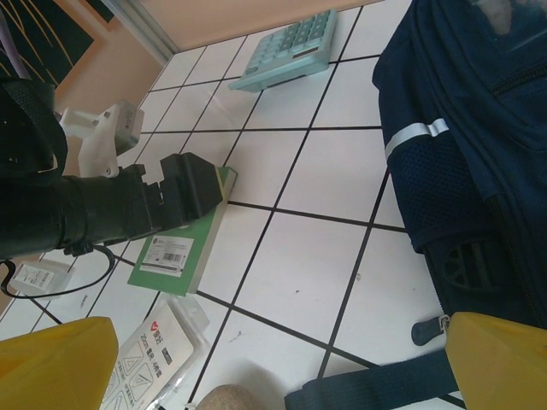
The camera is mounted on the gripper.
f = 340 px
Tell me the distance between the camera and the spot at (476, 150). 192 mm
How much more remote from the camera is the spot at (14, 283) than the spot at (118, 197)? 219 mm
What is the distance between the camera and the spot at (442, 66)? 223 mm
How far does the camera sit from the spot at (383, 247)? 258 mm
